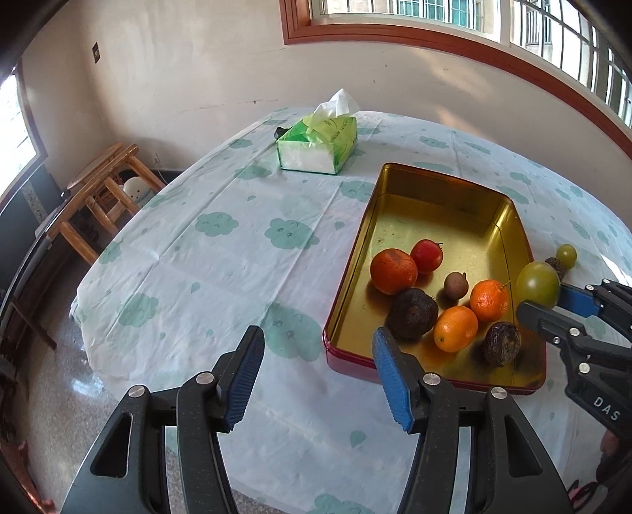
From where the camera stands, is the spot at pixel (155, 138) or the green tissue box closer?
Pretty sure it's the green tissue box.
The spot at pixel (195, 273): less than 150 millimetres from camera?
no
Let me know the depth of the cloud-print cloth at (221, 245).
It's about 271 millimetres away.
